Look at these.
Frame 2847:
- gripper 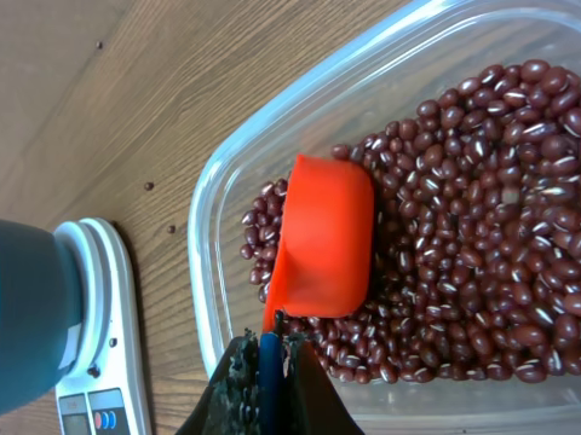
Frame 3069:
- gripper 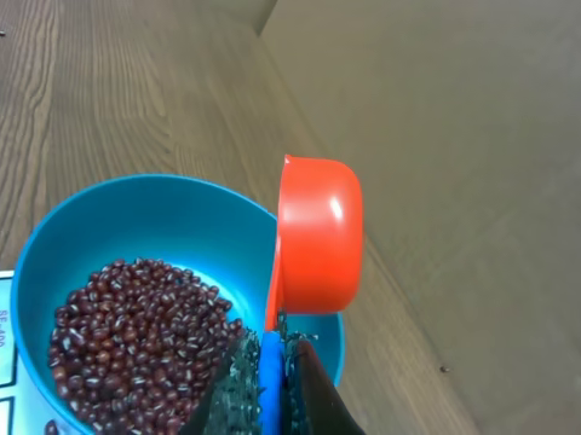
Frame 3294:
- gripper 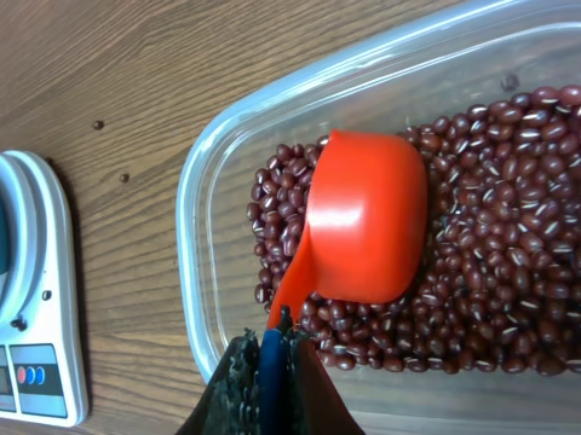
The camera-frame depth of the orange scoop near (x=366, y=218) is 127 mm.
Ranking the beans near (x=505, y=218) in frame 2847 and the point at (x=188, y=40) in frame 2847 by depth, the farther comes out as the point at (x=188, y=40) in frame 2847.
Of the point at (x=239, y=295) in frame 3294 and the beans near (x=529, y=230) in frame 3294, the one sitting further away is the point at (x=239, y=295) in frame 3294.
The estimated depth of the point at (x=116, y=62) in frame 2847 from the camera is 414 mm.
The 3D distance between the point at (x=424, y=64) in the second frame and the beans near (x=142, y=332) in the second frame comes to 433 mm.
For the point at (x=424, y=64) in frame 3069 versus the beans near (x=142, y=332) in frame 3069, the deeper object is the point at (x=424, y=64) in frame 3069.
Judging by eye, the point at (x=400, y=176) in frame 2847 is 148 mm from the camera.
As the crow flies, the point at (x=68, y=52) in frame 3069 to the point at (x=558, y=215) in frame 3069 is 551 mm.
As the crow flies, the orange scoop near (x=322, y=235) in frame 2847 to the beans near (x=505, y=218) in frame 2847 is 57 mm.
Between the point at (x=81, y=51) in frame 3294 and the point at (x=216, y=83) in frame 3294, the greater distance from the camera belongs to the point at (x=81, y=51) in frame 3294.
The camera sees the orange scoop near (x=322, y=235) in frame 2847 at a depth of 130 mm.
